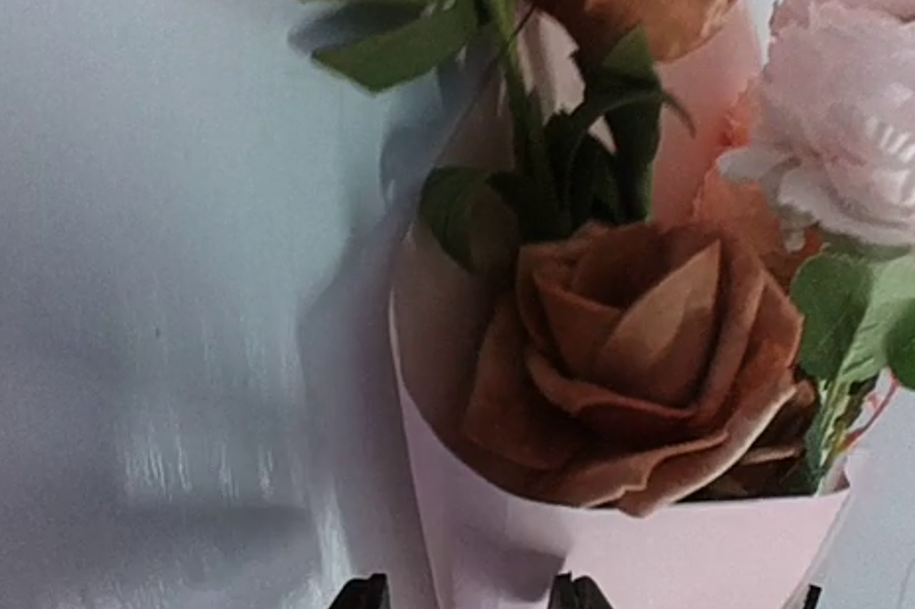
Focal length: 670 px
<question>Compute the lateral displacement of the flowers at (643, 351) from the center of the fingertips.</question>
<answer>22 millimeters to the right</answer>
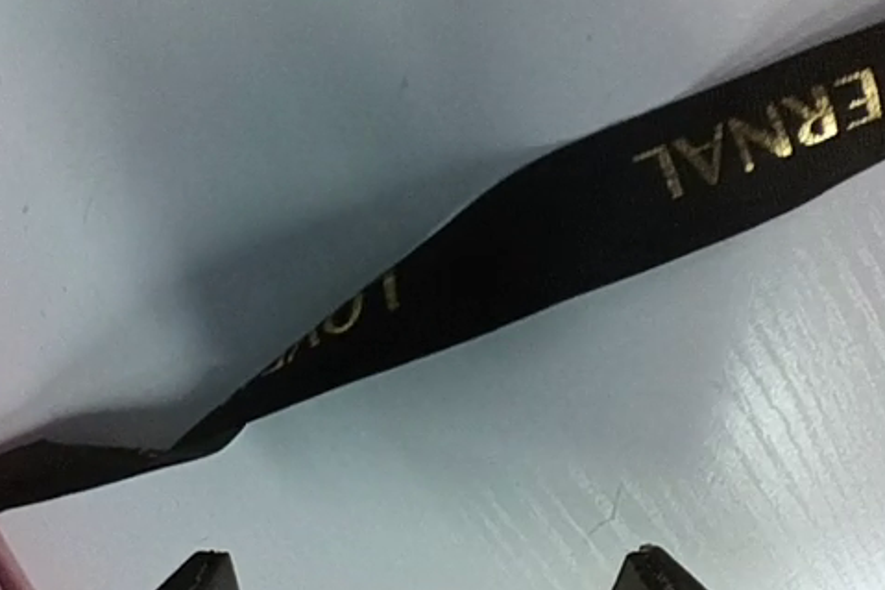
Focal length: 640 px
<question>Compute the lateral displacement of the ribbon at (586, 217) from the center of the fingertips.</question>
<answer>26 millimeters to the right</answer>
